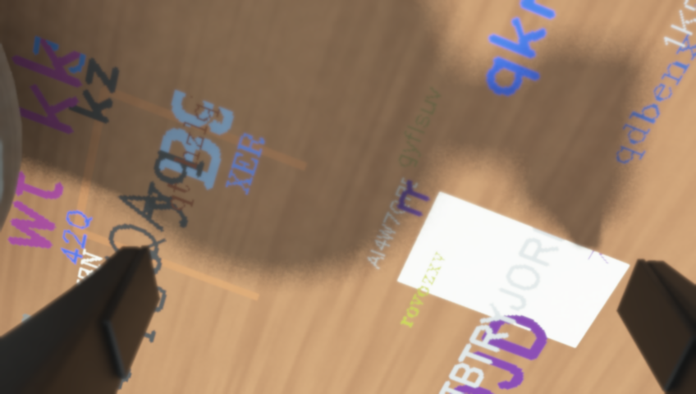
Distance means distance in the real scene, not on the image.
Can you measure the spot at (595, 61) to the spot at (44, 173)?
approximately 11.7 centimeters
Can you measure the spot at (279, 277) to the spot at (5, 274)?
approximately 6.7 centimeters
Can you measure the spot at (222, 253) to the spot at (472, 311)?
approximately 5.8 centimeters
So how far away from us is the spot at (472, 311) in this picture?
approximately 12.4 centimeters
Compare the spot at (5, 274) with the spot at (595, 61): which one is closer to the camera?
the spot at (595, 61)
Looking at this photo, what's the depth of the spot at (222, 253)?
approximately 12.3 centimeters
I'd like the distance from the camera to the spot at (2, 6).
approximately 10.8 centimeters
